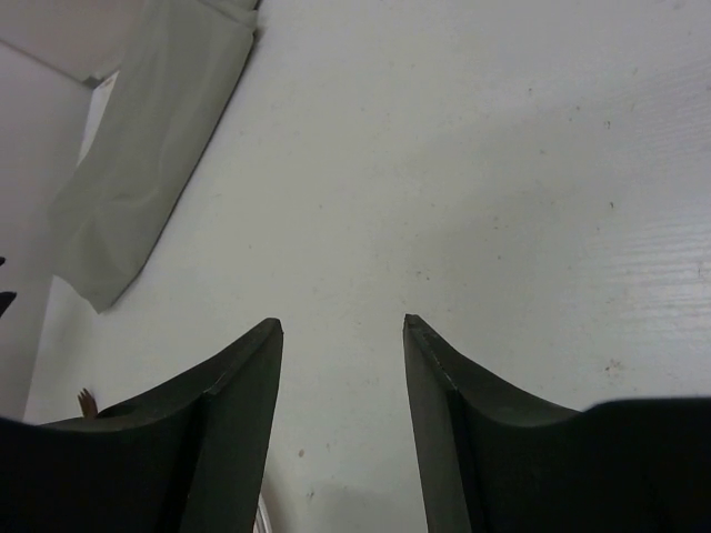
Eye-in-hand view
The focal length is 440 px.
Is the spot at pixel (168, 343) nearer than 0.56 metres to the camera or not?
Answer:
Yes
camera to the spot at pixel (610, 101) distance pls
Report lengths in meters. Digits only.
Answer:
0.22
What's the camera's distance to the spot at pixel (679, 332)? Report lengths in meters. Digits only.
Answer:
0.18
